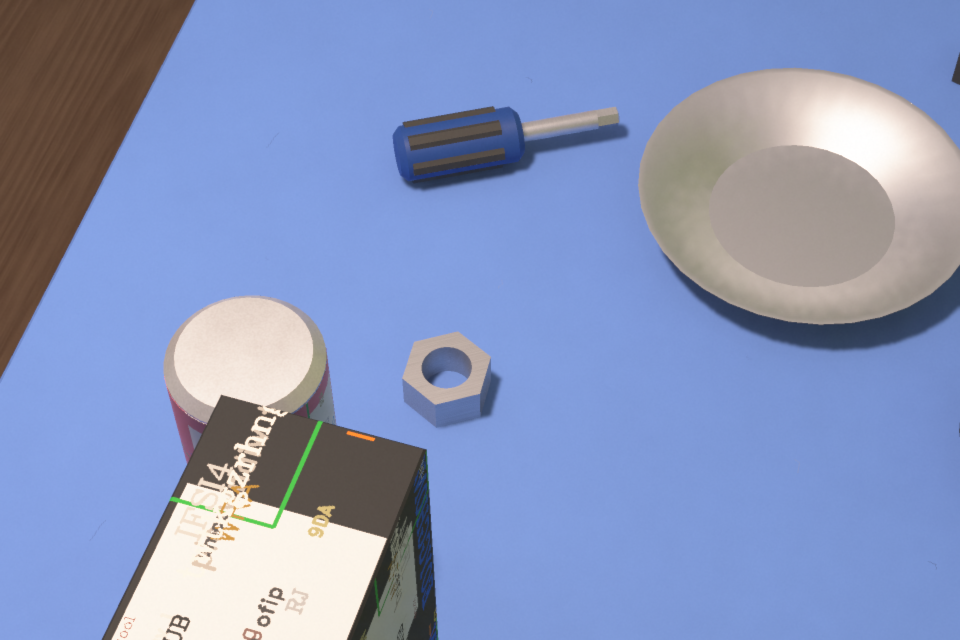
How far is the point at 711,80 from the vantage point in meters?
0.832

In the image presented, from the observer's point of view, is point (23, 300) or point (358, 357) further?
point (23, 300)

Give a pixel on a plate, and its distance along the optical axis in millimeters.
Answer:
(804, 195), 784 millimeters

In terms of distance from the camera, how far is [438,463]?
0.708 m

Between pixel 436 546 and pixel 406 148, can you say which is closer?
pixel 436 546

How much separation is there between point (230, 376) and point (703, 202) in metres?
0.284

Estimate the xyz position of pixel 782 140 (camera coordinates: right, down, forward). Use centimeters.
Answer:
(13.6, -8.1, 80.2)

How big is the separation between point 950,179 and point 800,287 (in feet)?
0.278

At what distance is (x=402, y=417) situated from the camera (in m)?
0.721

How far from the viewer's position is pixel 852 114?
80.0cm

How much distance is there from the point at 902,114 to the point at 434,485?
27.4 cm

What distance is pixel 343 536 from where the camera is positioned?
0.497 metres

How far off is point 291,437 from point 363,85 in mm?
347

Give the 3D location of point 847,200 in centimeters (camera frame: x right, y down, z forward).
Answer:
(16.1, -5.3, 78.2)

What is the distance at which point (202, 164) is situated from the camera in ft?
2.636

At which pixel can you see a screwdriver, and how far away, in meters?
(480,139), 0.780 meters

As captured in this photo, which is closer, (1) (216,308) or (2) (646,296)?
(1) (216,308)

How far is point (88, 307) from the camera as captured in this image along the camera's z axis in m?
0.756

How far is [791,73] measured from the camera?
2.643 ft
